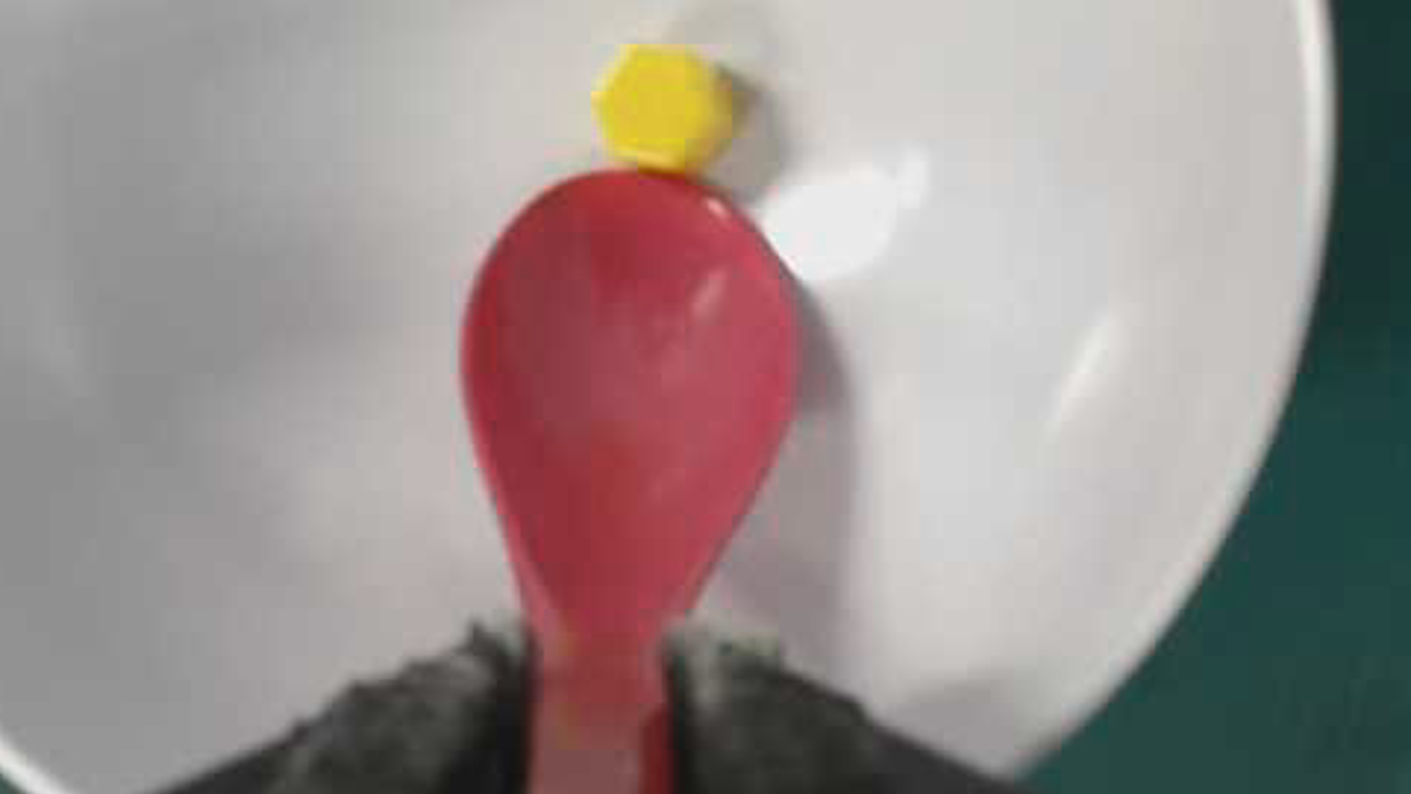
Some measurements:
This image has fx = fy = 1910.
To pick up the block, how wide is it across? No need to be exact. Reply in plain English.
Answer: Maybe 2 cm.
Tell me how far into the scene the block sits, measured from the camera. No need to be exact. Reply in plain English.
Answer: Around 23 cm.
